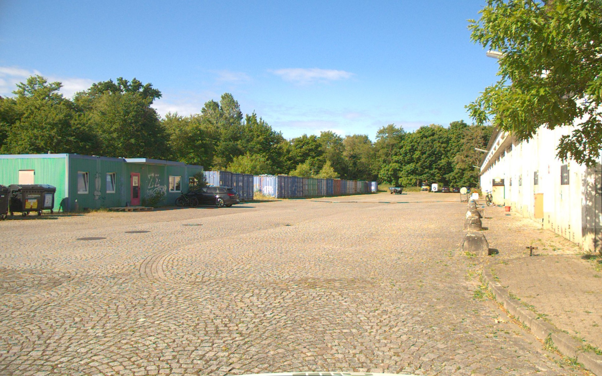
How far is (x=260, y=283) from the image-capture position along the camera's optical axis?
25.9ft

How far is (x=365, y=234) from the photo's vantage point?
50.6ft

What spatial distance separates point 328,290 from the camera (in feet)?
24.4

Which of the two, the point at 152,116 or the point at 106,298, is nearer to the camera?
the point at 106,298

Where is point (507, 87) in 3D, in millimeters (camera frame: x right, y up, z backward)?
(3238, 1490, -8136)

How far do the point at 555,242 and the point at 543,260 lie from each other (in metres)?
3.76

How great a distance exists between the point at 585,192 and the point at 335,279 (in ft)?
17.9

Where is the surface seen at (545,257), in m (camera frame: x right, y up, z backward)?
(4.44, -1.28, -9.39)

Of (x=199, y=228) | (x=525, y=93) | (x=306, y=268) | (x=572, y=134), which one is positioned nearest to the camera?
(x=525, y=93)

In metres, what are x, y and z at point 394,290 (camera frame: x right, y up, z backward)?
(1.29, -1.47, -7.39)

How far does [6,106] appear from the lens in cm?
7515

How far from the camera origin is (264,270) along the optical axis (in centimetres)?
919

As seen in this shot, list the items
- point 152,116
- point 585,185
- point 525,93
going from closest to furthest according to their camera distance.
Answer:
point 525,93, point 585,185, point 152,116

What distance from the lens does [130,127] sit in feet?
211

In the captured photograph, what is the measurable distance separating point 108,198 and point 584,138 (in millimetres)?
27661

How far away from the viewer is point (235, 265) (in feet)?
32.2

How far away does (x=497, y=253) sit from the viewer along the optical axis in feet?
34.6

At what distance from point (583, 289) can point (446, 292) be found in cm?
177

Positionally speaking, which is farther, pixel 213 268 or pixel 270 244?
pixel 270 244

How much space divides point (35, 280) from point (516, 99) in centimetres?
785

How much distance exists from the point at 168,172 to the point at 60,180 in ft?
33.4

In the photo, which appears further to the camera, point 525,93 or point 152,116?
point 152,116

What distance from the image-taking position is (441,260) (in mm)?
9918
